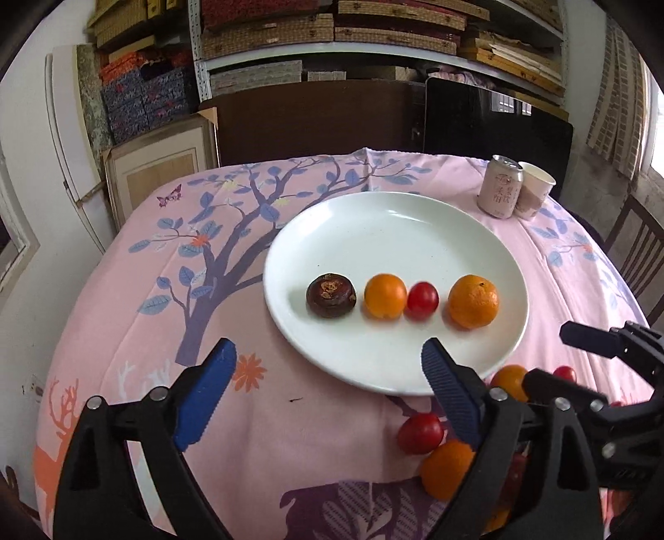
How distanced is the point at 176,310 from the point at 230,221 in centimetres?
15.3

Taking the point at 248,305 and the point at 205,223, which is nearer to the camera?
the point at 248,305

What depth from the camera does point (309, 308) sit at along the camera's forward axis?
222mm

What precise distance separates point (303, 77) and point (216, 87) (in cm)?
38.0

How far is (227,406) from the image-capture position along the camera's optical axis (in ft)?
0.55

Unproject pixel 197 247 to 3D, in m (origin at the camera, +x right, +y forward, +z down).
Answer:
(-0.171, 0.301, -0.034)

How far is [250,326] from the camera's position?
0.716 ft

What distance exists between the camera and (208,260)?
283mm

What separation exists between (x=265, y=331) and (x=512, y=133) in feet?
4.21

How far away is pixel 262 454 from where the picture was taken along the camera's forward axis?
0.14 metres

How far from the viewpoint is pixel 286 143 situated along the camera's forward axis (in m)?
0.95

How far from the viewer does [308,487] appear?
0.414 ft

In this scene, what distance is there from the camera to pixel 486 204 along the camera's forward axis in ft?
1.11

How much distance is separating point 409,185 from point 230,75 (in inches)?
37.48

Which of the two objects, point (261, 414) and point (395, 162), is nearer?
point (261, 414)

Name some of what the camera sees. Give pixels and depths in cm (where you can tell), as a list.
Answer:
- bigger mandarin [473,301]: 17.8 cm
- cherry tomato [423,300]: 19.7 cm
- water chestnut [332,295]
- white plate [394,224]: 30.5 cm

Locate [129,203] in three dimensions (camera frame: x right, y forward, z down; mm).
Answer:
(-967, 930, -343)

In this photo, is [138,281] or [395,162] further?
[395,162]
